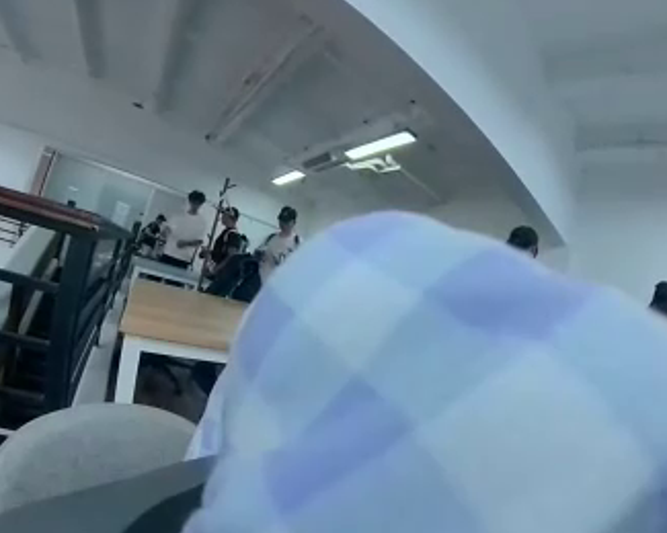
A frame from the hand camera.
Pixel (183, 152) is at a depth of 5.9 m.
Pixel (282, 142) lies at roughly 5.6 m from the camera.
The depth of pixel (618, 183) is 2.5 m.
